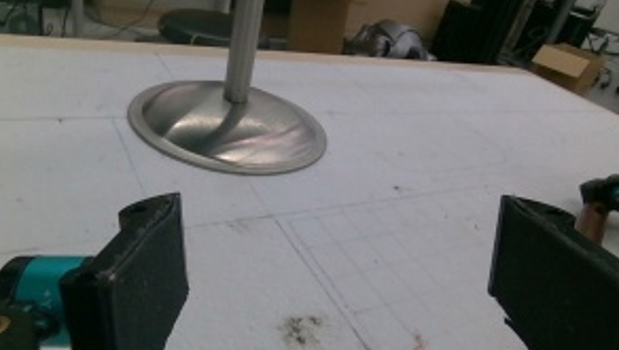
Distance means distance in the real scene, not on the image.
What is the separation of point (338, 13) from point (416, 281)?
2.239 metres

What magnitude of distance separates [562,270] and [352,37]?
2901 mm

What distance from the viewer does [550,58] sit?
277.1 centimetres

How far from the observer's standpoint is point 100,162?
0.888ft

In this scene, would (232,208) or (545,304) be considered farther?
(232,208)

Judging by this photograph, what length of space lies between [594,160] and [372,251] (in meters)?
0.342

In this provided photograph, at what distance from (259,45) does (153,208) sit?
8.932 ft

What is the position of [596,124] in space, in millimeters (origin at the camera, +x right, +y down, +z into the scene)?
(366, -64, 600)

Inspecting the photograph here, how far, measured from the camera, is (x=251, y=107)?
13.89 inches

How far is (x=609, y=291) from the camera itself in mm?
70

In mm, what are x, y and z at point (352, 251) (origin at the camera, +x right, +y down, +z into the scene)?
(24, 43, 255)

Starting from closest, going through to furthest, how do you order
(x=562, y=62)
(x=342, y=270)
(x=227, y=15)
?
(x=342, y=270)
(x=227, y=15)
(x=562, y=62)

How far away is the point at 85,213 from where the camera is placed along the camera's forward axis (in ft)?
0.753

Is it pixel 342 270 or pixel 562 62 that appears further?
pixel 562 62

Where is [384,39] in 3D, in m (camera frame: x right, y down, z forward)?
(0.416, -0.753, 2.623)

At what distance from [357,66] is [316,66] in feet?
0.202

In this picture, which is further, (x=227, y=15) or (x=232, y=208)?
(x=227, y=15)

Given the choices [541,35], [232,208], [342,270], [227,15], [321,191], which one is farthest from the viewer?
[541,35]

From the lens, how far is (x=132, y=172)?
26.9cm

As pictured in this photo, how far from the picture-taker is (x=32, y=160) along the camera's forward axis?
256 millimetres

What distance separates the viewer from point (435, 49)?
3233 millimetres

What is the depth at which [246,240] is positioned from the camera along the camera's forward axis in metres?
0.242

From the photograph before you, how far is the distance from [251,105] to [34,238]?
0.189 m
